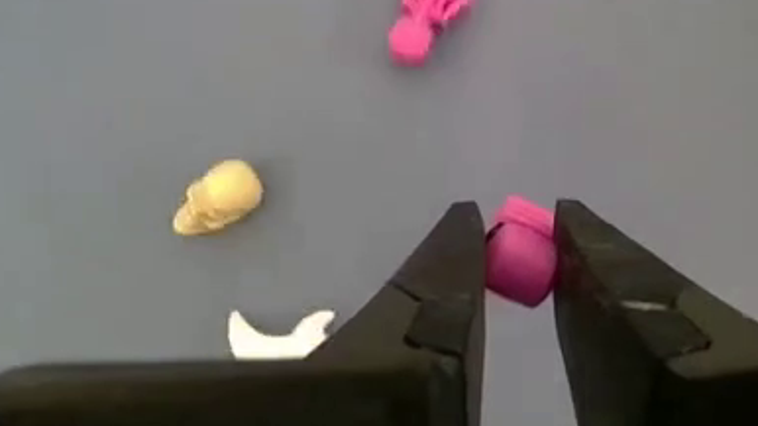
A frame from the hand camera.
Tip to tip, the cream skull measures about 2.5 cm.
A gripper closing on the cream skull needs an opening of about 1.4 cm.
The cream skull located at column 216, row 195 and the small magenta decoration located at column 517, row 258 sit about 9.4 cm from each other.
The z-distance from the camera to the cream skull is 15.9 cm.
